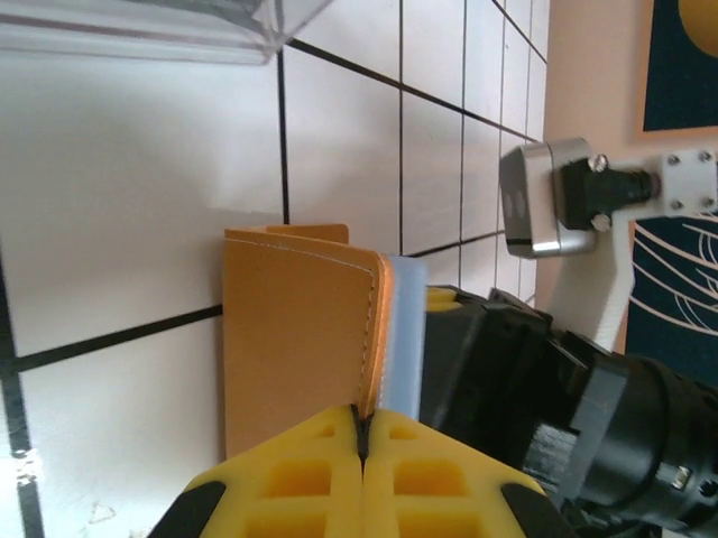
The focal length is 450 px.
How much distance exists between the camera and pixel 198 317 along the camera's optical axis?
0.491 ft

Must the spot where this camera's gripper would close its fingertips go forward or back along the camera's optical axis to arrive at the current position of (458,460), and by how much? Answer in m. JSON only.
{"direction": "back", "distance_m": 0.024}

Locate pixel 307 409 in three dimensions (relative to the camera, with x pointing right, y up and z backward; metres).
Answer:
(-0.013, -0.036, -0.117)

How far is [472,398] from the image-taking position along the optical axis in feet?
0.487

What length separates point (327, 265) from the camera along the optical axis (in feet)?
0.346

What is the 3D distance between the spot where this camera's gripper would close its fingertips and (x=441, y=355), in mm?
58

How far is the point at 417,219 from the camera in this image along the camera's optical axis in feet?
0.931

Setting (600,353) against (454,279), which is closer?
(600,353)

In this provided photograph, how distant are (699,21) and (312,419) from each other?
2.255 feet

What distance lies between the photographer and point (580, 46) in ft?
1.903

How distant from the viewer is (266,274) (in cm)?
12.8

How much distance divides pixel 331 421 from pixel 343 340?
2.4cm

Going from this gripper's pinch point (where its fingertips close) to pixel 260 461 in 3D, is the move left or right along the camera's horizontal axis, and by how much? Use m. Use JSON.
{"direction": "left", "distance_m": 0.017}

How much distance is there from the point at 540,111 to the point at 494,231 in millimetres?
224

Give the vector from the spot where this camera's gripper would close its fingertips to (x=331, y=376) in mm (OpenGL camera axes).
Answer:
(-8, 9, -14)

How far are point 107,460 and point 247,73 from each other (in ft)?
0.439

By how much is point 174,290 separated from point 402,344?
80 millimetres

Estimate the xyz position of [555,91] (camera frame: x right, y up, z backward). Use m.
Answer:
(0.270, 0.245, -0.598)

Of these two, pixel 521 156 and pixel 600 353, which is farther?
pixel 521 156

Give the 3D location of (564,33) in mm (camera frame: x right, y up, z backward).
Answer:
(277, 318, -586)

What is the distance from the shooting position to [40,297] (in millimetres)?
110

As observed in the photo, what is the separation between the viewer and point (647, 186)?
0.150 m

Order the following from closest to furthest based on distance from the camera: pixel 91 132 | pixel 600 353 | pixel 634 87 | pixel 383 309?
pixel 383 309 < pixel 91 132 < pixel 600 353 < pixel 634 87

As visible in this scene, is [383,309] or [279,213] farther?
[279,213]

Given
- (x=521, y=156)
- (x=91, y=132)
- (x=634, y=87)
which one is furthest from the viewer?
(x=634, y=87)

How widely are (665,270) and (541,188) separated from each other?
53.7 centimetres

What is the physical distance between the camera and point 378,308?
0.297 ft
